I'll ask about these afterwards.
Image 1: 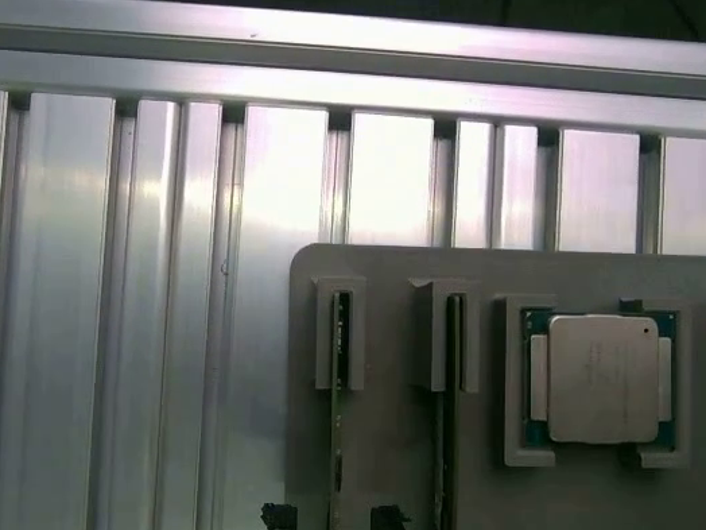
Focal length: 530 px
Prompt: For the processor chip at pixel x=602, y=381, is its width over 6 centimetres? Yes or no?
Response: no

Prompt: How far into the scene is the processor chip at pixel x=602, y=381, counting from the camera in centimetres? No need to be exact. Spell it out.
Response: eighteen centimetres

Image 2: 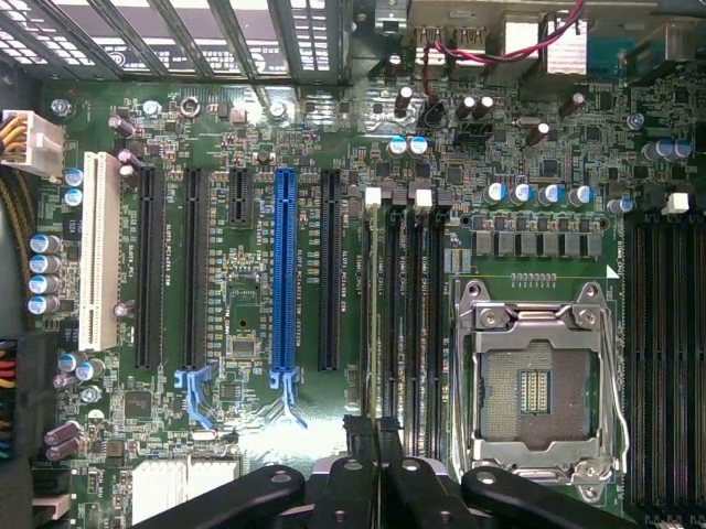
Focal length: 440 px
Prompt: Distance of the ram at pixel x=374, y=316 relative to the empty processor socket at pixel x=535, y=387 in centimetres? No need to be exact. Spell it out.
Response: eight centimetres

